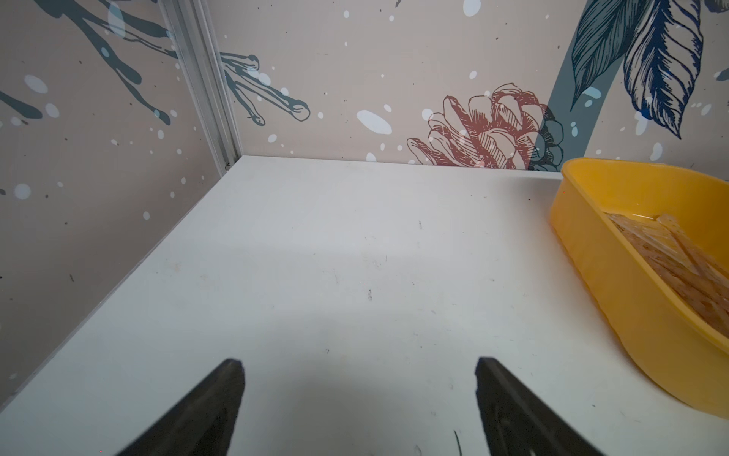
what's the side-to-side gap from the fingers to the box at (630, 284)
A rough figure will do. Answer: right by 202 mm
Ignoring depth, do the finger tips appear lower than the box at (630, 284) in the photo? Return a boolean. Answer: true
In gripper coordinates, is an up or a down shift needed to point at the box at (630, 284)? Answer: down
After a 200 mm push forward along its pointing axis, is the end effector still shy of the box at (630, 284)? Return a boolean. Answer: false
